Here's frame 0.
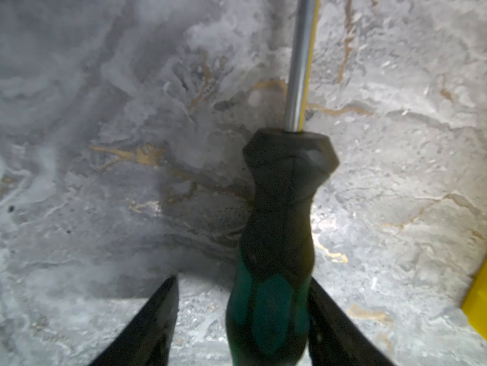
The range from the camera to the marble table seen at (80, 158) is 7.4 cm.
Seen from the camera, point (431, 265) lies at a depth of 10.3 cm.
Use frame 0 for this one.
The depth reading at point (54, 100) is 6.8 cm.
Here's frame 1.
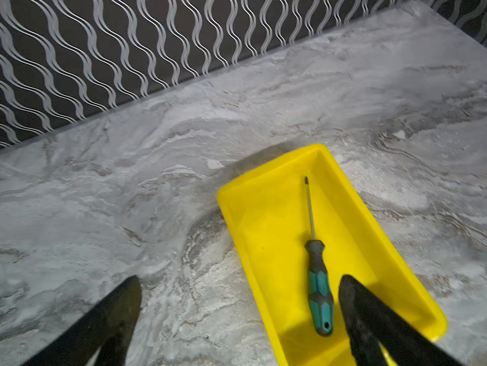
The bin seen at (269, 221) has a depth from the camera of 34.5 cm.
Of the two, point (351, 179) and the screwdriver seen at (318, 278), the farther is point (351, 179).
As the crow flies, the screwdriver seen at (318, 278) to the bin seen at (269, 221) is 10.4 cm.
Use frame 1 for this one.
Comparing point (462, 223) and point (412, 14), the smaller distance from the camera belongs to point (462, 223).
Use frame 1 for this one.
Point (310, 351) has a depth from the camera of 27.5 cm.
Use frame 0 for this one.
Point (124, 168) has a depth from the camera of 7.7 cm.
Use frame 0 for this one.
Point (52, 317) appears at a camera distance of 9.7 cm.
